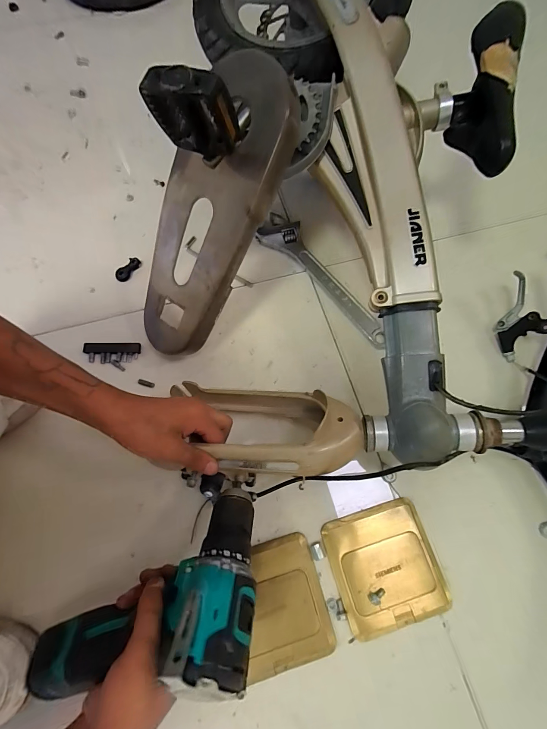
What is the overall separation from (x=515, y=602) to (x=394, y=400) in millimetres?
266

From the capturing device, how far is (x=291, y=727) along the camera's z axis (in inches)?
13.03

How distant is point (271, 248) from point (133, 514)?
42.5 cm

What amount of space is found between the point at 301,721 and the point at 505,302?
0.591 metres

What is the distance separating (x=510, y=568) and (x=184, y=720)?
385 mm

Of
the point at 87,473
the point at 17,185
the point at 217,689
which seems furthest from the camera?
the point at 17,185

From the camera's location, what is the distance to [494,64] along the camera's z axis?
0.346 m

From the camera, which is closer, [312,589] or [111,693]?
[111,693]

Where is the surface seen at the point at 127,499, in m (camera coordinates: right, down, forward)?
(-0.181, 0.167, 0.402)

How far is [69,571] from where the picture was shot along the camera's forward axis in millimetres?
374

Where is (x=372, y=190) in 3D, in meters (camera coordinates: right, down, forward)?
(0.116, -0.203, 0.381)

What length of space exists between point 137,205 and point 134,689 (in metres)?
0.608

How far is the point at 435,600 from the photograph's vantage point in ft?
1.178

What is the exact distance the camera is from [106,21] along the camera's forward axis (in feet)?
2.431

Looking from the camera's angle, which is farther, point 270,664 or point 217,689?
point 270,664

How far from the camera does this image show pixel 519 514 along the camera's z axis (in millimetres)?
400

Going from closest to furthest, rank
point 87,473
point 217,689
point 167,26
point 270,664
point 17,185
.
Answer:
point 217,689, point 270,664, point 87,473, point 17,185, point 167,26

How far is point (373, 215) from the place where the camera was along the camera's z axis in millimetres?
380

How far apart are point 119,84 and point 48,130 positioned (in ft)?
0.550

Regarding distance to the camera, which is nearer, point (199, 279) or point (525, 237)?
point (199, 279)

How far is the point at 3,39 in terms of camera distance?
74.1 cm

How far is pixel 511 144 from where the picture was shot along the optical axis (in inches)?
13.44

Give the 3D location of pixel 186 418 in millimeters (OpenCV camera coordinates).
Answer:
(-85, 52, 318)
